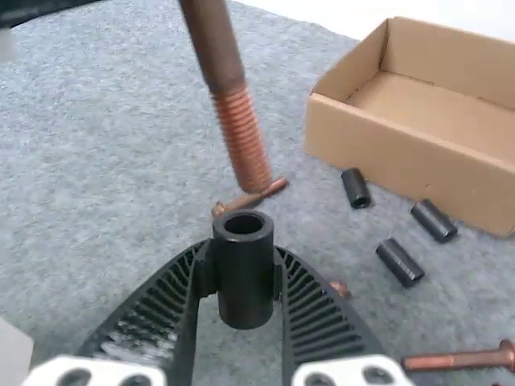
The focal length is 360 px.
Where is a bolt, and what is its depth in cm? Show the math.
Pixel: (245, 200)
Opposite edges: (211, 212), (287, 182)
Size in the image = sqrt((287 - 211)^2 + (212 - 182)^2) = 82 px
Physical size ≈ 7.6 cm
Depth = focal length * physical size / size in the image = 360 * 7.6 / 82 = 33.4 cm
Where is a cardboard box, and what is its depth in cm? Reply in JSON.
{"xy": [414, 108], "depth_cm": 40.3}
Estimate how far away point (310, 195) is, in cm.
32.8
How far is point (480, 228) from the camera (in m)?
0.30
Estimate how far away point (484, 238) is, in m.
0.29
